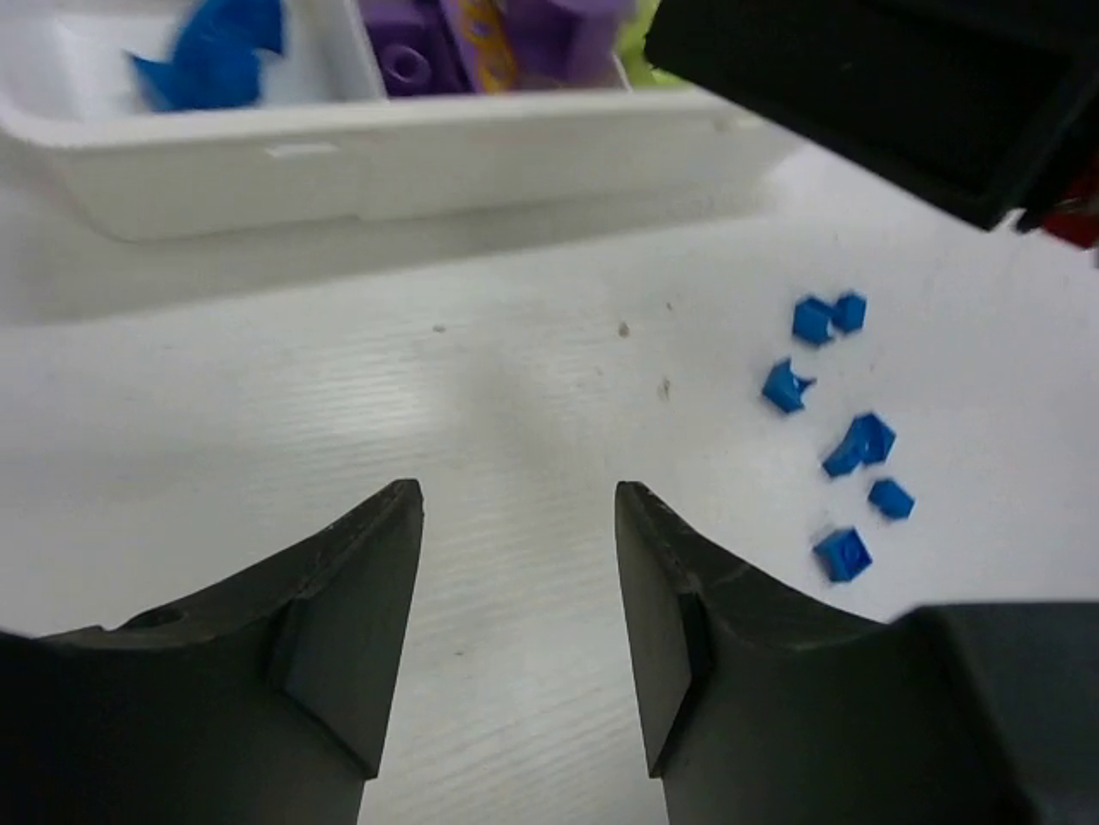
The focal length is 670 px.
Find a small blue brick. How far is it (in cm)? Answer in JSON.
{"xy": [811, 313], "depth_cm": 28.2}
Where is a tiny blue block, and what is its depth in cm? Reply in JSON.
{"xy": [845, 557], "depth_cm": 25.6}
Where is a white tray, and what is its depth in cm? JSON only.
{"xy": [330, 150], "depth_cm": 17.0}
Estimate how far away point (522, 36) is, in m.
0.212
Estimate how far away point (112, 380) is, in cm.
18.6
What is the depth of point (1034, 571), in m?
0.303
